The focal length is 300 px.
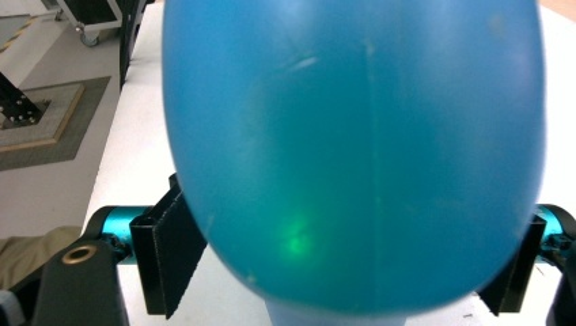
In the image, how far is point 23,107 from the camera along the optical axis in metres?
1.370

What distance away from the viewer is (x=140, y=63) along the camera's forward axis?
0.357 meters

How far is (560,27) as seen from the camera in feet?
1.045

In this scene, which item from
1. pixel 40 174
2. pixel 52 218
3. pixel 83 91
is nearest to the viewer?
pixel 52 218

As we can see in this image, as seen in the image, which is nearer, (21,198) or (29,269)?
(29,269)

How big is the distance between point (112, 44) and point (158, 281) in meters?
2.297

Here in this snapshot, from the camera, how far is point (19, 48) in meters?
2.012

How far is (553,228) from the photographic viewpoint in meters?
0.072

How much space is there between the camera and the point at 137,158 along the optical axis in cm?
25.1

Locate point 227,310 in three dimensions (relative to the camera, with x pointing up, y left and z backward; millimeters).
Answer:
(-83, 34, -165)

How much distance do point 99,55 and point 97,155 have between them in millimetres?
942

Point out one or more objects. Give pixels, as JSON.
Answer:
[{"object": "bottle", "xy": [352, 148]}]

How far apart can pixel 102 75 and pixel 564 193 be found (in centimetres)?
199.2

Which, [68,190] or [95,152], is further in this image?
[95,152]

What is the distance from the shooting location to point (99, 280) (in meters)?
0.055

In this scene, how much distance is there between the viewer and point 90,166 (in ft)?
3.971

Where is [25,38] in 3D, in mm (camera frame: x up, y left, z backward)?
(888, 1882, -2107)

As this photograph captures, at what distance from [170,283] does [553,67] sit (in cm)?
36.6
